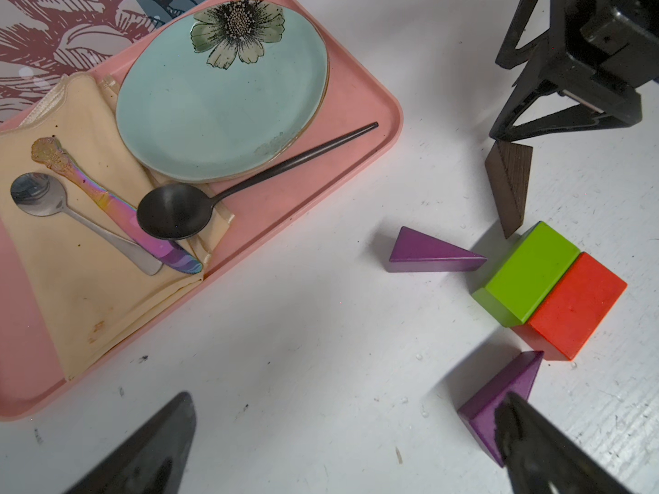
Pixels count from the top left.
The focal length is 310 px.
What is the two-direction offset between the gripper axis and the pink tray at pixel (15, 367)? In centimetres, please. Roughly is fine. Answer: left 25 and down 10
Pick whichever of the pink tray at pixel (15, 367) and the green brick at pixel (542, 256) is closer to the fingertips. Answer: green brick
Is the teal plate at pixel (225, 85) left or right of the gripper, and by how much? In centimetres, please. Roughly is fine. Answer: left 11
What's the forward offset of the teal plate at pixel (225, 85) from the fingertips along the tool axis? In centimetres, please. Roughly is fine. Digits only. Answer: 26
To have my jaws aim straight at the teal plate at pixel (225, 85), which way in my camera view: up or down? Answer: up
